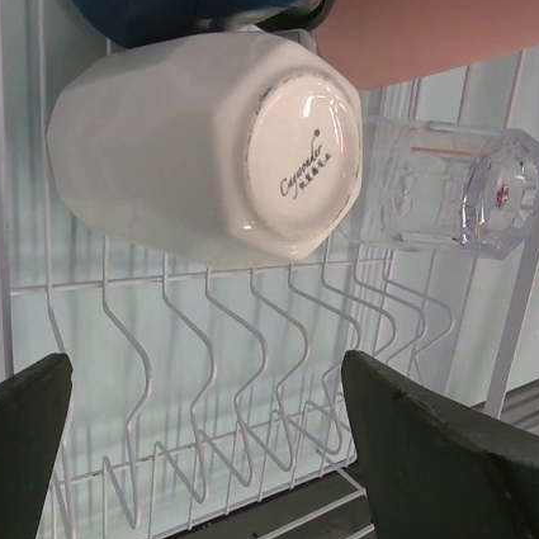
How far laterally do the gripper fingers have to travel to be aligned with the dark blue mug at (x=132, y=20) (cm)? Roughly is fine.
3 left
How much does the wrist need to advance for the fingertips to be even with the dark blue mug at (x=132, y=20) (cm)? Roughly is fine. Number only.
13
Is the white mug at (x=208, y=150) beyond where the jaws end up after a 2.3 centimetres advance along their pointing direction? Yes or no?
Yes
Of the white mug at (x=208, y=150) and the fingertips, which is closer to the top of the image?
The white mug at (x=208, y=150)
